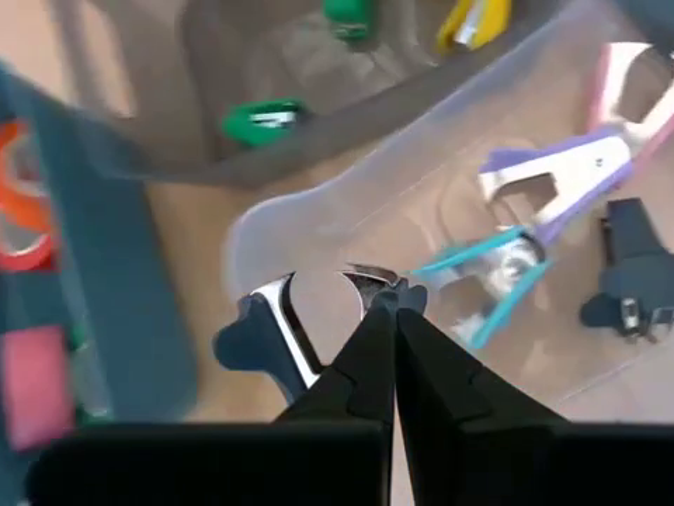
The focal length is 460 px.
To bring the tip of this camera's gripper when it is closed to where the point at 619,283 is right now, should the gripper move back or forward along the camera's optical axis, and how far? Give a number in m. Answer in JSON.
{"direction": "forward", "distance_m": 0.052}

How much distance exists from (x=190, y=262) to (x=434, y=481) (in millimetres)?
222

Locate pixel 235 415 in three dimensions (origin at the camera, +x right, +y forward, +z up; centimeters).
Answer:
(-5.6, 25.4, -9.0)

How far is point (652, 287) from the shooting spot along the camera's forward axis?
155mm

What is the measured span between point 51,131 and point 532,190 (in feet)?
0.727

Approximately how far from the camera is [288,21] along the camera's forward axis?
25.2cm

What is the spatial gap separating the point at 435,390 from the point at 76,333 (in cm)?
25.5

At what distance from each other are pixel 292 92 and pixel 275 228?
0.329 feet

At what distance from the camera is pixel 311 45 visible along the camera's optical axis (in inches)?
9.74

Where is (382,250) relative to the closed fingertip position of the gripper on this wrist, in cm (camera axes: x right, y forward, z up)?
(0.9, 12.0, 1.9)

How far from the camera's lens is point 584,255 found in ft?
0.653

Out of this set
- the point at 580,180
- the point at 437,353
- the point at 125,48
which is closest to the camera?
the point at 437,353

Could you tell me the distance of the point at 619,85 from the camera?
182 mm

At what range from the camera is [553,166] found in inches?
7.29

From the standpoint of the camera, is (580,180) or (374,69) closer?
(580,180)

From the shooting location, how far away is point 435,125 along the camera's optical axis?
222 millimetres

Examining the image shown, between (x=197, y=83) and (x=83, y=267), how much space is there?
5.11 inches

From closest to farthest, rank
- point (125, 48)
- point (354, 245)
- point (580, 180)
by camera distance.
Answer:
point (580, 180) < point (354, 245) < point (125, 48)

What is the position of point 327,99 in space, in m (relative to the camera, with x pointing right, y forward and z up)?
(-0.005, 0.243, 0.082)

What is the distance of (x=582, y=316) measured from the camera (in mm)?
196

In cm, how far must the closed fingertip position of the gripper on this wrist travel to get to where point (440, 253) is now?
11.8

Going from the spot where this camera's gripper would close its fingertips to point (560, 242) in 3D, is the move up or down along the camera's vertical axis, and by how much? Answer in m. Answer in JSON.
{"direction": "up", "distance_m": 0.023}

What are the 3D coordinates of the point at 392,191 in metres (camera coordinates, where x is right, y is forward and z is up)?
(0.028, 0.228, 0.031)

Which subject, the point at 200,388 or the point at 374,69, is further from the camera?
the point at 200,388

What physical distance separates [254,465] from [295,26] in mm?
259

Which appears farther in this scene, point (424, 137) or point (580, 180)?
point (424, 137)

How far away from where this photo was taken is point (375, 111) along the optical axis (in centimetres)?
23.5
